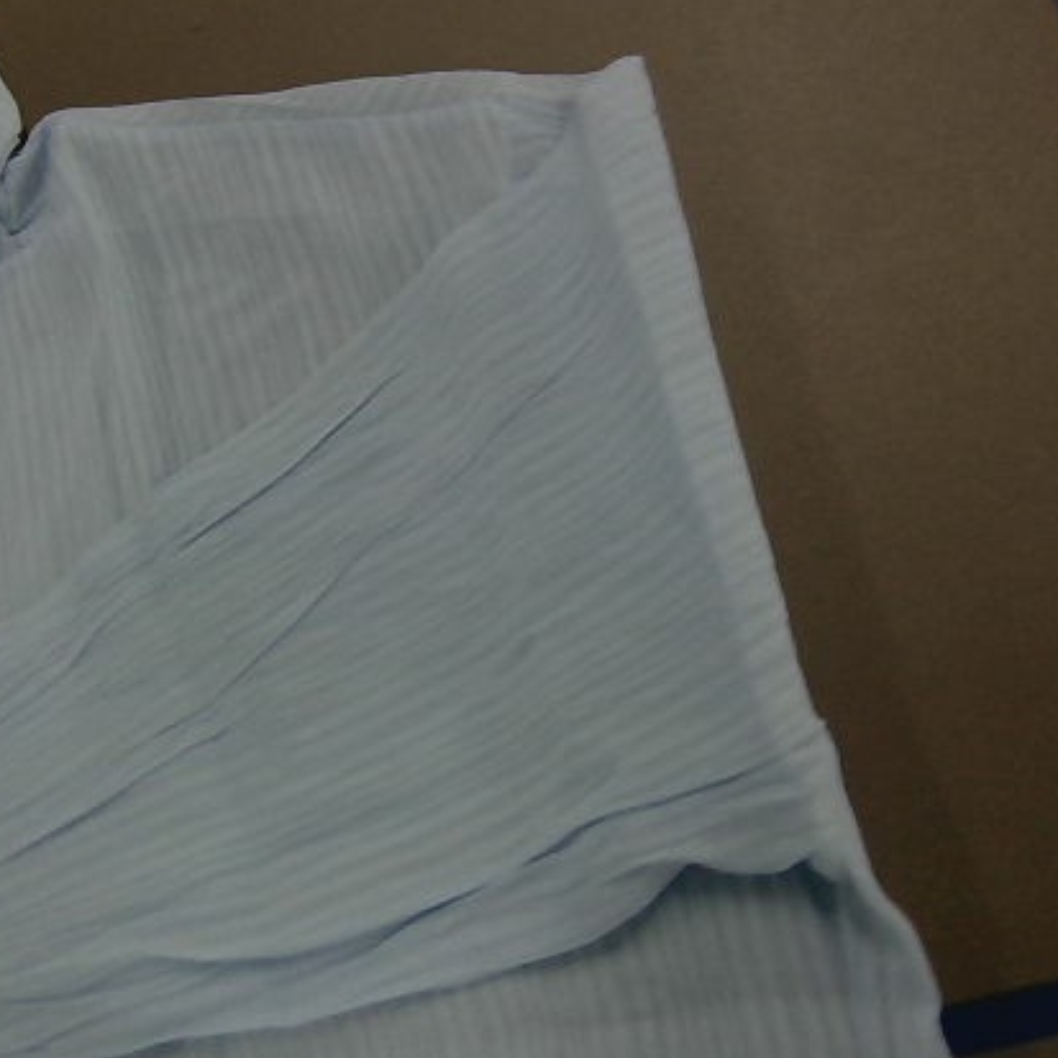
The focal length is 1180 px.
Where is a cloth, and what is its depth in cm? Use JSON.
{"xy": [290, 644], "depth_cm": 30.8}
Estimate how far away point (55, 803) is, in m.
0.32
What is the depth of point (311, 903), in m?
0.29
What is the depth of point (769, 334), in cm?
28.3
